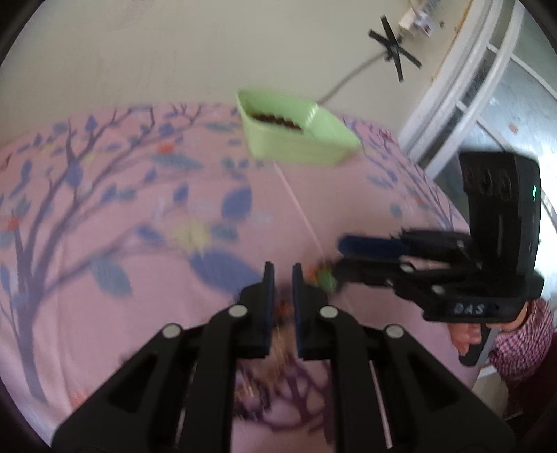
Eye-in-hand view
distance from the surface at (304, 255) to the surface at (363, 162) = 26.2 centimeters
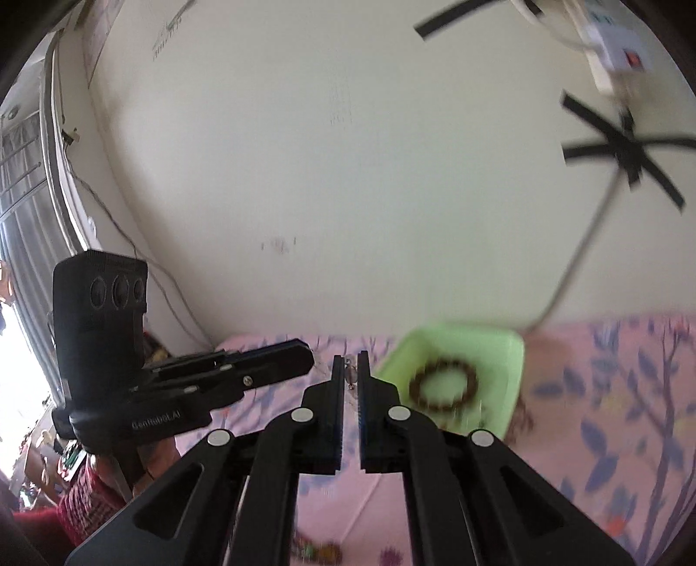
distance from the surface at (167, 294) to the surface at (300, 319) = 52.6 centimeters
